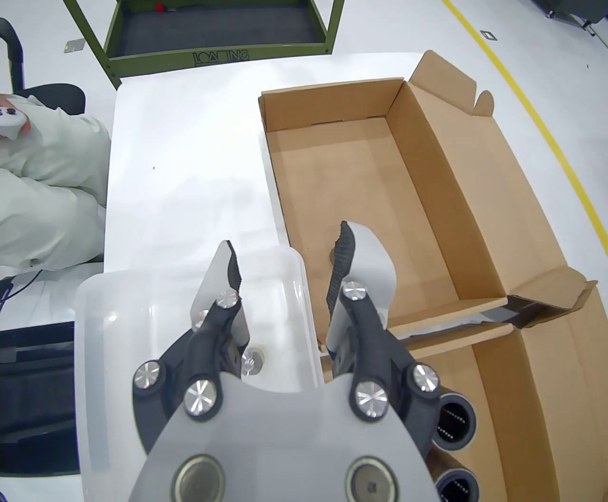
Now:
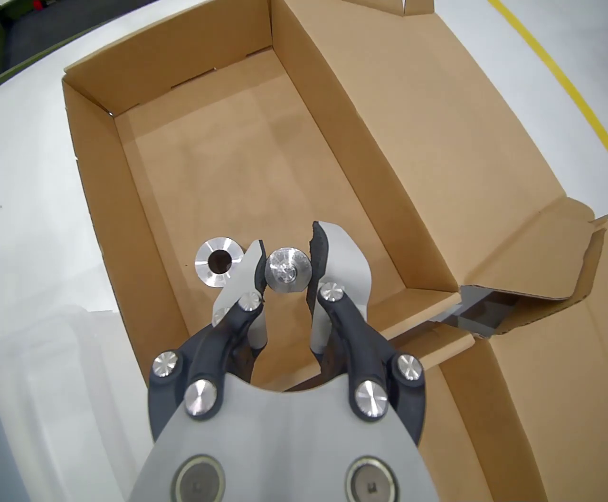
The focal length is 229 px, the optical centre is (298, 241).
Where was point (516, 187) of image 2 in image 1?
[533, 249]
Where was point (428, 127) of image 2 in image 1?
[489, 197]
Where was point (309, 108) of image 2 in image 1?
[407, 164]
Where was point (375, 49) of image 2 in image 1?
[461, 139]
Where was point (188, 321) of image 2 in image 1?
hidden
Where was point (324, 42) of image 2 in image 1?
[437, 130]
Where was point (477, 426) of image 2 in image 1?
[498, 404]
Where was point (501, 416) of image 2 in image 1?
[521, 388]
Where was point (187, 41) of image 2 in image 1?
[340, 99]
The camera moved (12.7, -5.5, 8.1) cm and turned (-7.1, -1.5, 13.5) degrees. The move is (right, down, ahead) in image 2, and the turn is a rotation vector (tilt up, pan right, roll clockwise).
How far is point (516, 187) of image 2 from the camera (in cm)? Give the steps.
In image 1: (533, 249)
Lens distortion: too large to triangulate
Depth by eye ≈ 23.3 cm
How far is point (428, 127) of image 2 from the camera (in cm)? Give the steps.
In image 1: (489, 197)
Lens distortion: too large to triangulate
Depth by eye ≈ 19.2 cm
